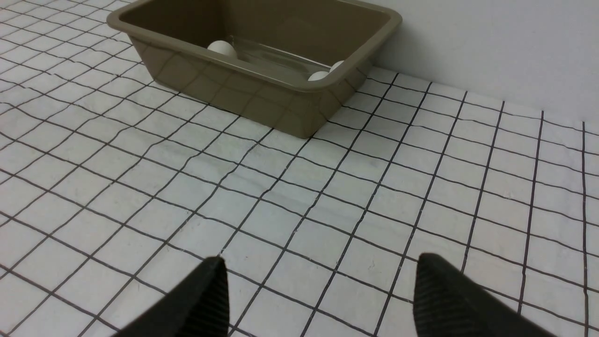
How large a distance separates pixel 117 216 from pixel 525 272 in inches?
14.27

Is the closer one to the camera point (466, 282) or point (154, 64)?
point (466, 282)

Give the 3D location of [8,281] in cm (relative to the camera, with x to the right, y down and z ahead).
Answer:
(-24.0, 8.4, 33.9)

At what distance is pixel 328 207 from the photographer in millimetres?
408

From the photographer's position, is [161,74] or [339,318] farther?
[161,74]

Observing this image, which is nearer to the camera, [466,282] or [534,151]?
[466,282]

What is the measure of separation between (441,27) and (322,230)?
326mm

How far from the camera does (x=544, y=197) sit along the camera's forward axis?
42.7cm

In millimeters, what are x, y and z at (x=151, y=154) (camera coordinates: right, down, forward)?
(-169, -23, 458)

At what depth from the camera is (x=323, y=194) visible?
0.421 metres

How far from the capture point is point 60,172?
1.423 ft

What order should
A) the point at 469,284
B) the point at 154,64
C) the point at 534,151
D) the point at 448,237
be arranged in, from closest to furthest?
the point at 469,284 → the point at 448,237 → the point at 534,151 → the point at 154,64

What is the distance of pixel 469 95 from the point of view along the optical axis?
567 millimetres

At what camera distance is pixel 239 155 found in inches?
18.14

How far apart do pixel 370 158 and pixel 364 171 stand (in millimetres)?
22

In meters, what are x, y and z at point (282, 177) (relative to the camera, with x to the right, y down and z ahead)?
(-0.027, 0.001, 0.437)

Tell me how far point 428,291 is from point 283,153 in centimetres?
36.7

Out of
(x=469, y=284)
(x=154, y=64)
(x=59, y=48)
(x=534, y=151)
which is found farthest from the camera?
(x=59, y=48)

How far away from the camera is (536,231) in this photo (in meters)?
0.393

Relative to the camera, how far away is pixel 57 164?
442 mm

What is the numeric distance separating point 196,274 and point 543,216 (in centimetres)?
39.5

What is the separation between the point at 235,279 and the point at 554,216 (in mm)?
305

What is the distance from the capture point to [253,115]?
19.58 inches
